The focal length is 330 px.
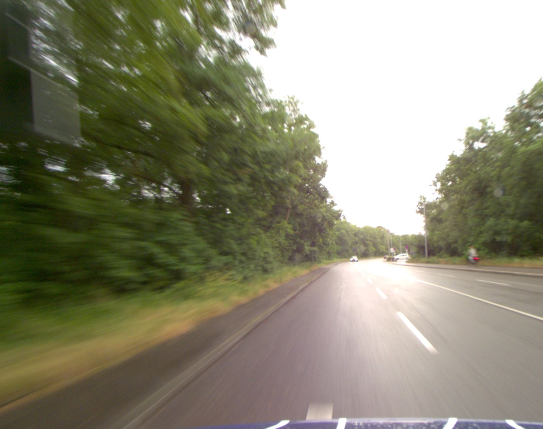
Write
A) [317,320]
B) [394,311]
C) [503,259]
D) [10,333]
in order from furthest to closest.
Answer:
1. [503,259]
2. [394,311]
3. [317,320]
4. [10,333]

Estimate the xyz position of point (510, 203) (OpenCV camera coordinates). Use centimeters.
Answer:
(2095, -119, 2523)

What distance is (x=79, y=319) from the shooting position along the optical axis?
22.5 feet

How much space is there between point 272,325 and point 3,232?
18.0 feet

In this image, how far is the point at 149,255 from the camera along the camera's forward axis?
1150 cm

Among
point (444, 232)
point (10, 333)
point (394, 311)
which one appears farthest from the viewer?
point (444, 232)

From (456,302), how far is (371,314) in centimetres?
322

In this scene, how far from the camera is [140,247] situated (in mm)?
10165

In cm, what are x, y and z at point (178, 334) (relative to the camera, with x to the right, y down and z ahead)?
(-174, 235, 669)

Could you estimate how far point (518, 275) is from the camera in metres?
16.0

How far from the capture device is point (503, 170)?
27.1 m

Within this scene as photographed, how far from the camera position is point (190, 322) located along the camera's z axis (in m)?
7.64

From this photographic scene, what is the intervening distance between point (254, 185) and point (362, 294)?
7.36 meters

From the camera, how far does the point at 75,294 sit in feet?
33.5

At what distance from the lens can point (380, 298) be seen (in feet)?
36.6

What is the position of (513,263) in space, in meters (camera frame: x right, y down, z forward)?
(18.73, 3.60, 21.65)

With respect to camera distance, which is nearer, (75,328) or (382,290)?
(75,328)

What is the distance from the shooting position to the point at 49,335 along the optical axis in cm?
653

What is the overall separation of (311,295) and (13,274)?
844 centimetres

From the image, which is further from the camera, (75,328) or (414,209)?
(414,209)

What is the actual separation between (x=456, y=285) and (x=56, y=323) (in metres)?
14.1

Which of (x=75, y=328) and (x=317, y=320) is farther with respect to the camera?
(x=317, y=320)

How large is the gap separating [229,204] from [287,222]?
1365cm
